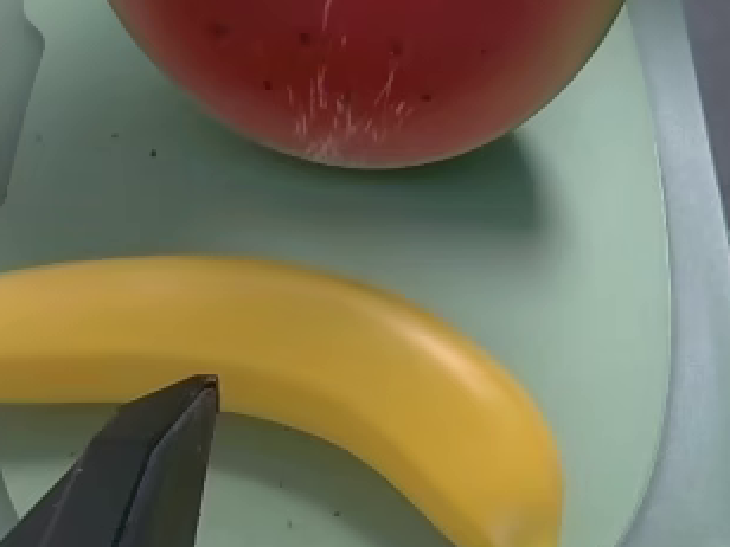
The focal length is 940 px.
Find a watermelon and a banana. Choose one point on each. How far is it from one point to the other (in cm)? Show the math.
Watermelon: at (344, 43), depth ≈ 24.1 cm
Banana: at (328, 356), depth ≈ 21.4 cm
Gap across the image ≈ 8.2 cm
Depth gap = 24.1 − 21.4 = 2.7 cm
Distance = √(gap across the image² + depth gap²) = √(8.2² + 2.7²) = 8.6 cm
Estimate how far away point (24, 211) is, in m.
0.26
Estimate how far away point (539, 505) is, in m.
0.21
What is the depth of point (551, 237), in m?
0.27
